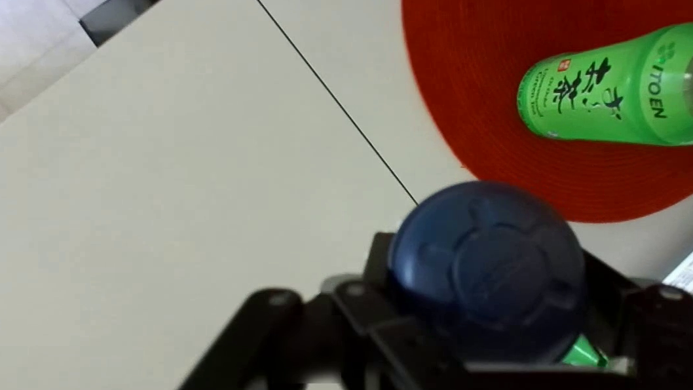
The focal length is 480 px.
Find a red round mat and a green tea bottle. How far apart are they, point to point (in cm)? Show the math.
Red round mat: at (462, 54), depth: about 38.2 cm
Green tea bottle: at (619, 92), depth: about 26.7 cm
Difference in the image plane: about 9.0 cm
Depth difference = 38.2 - 26.7 = 11.5 cm
Distance = sqrt(difference in the image plane^2 + depth difference^2) = sqrt(9.0^2 + 11.5^2) = 14.6 cm
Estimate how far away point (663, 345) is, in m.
0.09
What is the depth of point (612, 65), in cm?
27.9
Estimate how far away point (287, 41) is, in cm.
36.1
